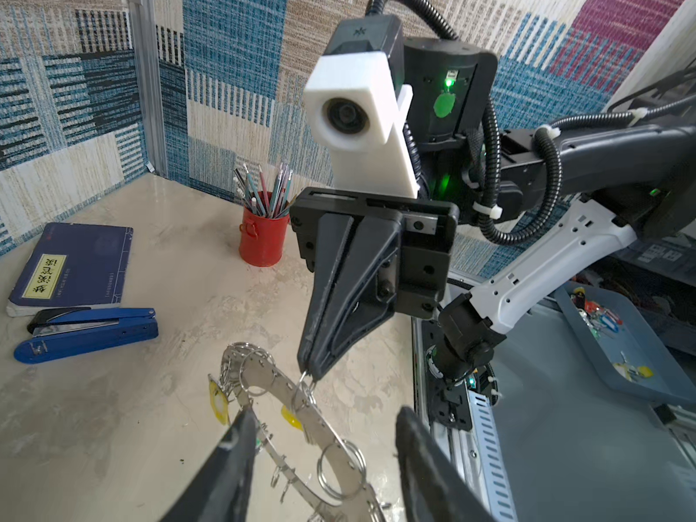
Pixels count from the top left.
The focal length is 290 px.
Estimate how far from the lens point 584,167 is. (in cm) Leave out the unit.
28.4
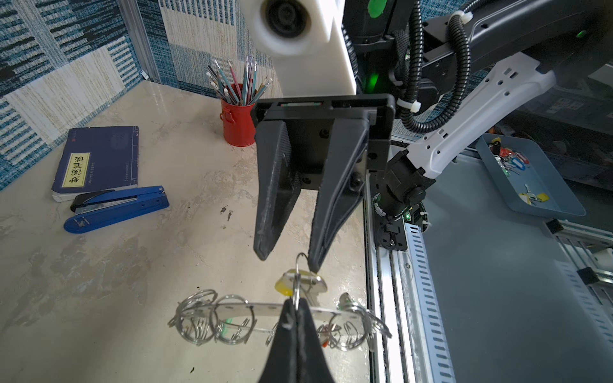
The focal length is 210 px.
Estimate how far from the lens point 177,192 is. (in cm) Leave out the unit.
46.1
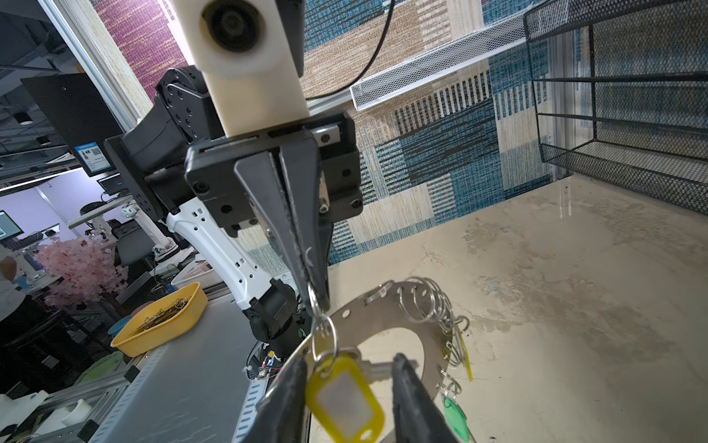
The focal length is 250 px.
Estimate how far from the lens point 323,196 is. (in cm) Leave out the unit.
16.3
